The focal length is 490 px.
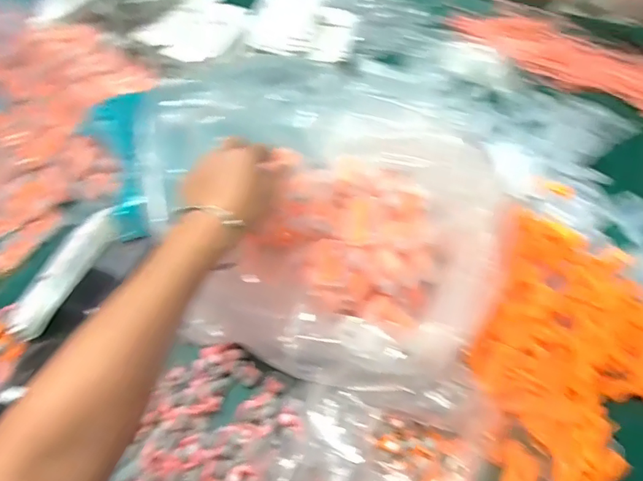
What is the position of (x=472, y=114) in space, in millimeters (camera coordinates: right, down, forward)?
(227, -191, 731)

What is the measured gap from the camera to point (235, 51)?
30.45 inches

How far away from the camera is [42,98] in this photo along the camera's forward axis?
0.771 metres

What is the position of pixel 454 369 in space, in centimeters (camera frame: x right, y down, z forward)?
(12.5, 12.1, 45.6)

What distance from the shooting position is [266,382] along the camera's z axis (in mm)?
533

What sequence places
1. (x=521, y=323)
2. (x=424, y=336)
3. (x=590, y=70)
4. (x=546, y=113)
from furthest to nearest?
(x=590, y=70), (x=546, y=113), (x=521, y=323), (x=424, y=336)

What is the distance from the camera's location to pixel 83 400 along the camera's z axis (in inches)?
11.81

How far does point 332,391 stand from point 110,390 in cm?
21.3

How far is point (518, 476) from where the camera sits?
1.528 ft

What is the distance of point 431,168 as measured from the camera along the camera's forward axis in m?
0.533

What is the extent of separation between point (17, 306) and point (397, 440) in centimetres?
48.0

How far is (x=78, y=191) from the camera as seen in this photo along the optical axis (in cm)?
70.0

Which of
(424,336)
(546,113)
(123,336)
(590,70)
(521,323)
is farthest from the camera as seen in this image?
(590,70)

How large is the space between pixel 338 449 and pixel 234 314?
6.42 inches

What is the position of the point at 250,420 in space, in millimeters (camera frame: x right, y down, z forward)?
(-72, 183, 498)

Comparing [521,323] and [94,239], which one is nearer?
[521,323]

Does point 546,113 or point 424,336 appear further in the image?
point 546,113

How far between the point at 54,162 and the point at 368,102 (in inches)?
18.05

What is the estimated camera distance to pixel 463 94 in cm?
77.7

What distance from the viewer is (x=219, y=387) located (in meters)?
0.533

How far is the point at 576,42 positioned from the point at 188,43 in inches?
28.71

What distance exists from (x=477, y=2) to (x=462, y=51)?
0.311 m

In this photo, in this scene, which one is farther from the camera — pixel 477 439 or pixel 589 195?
pixel 589 195
